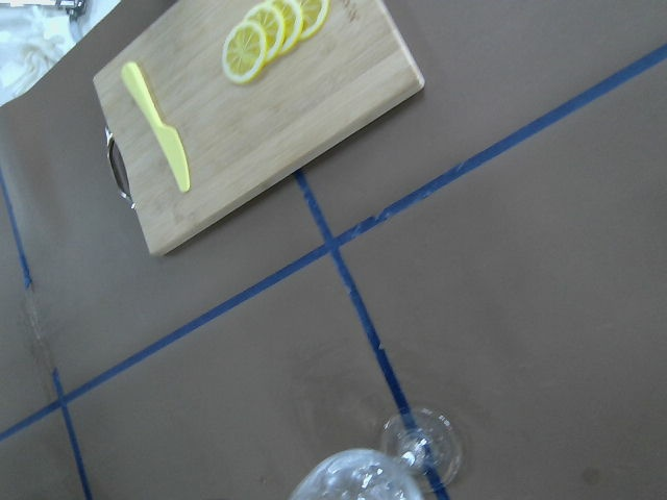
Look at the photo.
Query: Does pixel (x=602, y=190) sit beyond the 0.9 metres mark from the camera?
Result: no
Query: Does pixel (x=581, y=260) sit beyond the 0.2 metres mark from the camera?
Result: yes
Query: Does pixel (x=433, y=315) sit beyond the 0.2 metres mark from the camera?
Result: yes
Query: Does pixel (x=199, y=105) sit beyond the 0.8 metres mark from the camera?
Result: no
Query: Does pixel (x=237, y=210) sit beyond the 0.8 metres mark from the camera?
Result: no
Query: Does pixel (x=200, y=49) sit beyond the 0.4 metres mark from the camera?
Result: yes
